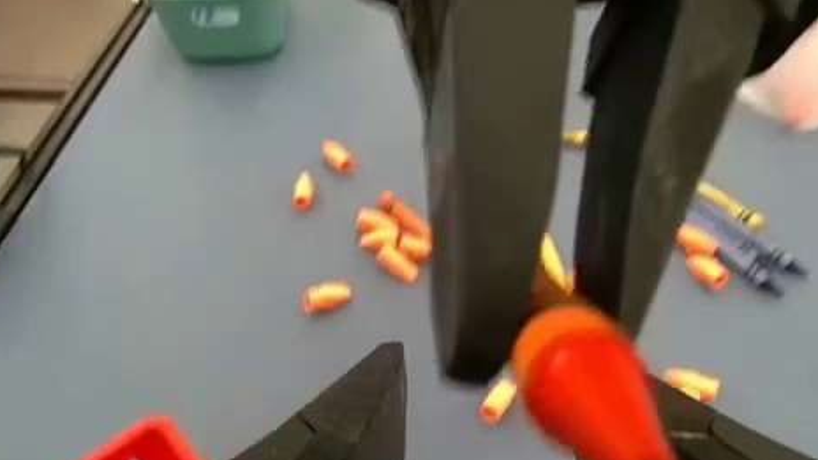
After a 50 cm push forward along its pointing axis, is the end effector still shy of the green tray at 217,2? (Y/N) N
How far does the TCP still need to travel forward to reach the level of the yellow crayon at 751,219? Close to 25.6 cm.
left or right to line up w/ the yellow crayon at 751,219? Should be right.
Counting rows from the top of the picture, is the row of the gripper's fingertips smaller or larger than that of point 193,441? The row number is smaller for the gripper's fingertips.
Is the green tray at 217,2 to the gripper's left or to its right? That's left.
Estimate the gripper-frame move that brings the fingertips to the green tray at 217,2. Measured from the fingertips in the gripper's frame, the green tray at 217,2 lies 16.9 cm to the left, 10.0 cm up and 36.8 cm forward.
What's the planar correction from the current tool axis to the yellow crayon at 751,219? Move the gripper 19.2 cm to the right and 3.5 cm down.
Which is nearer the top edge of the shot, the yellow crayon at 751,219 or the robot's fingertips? The yellow crayon at 751,219 is nearer the top of the shot than the robot's fingertips.
